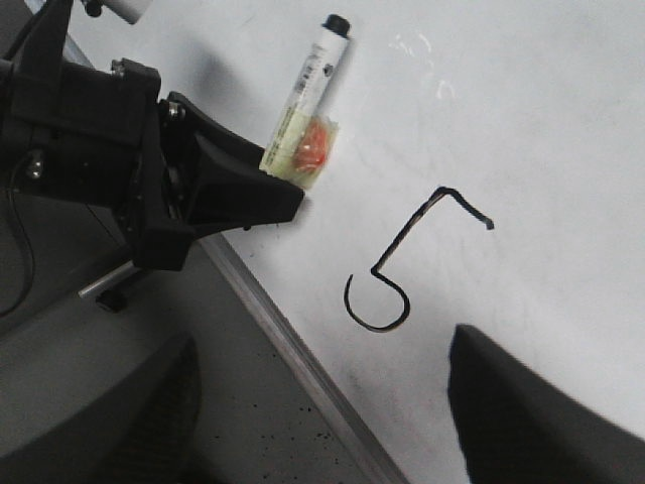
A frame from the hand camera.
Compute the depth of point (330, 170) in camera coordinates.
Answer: ~28.8 centimetres
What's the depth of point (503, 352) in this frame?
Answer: ~9.7 centimetres
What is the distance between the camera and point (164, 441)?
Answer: ~9.1 centimetres
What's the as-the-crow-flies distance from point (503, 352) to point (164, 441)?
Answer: ~6.6 centimetres
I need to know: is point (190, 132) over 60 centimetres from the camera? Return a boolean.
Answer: false
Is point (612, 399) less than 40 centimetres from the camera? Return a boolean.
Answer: true
